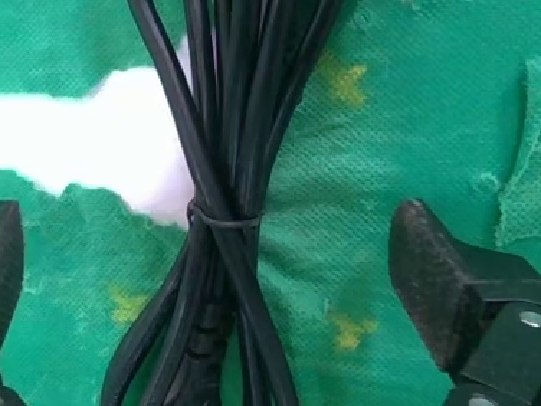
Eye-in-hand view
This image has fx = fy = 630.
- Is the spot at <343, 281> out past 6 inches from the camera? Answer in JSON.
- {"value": true}
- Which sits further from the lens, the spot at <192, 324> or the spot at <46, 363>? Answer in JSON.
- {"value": "spot at <46, 363>"}
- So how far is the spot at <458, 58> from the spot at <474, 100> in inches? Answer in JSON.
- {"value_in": 0.5}
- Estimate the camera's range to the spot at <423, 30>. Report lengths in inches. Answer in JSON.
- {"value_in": 6.9}
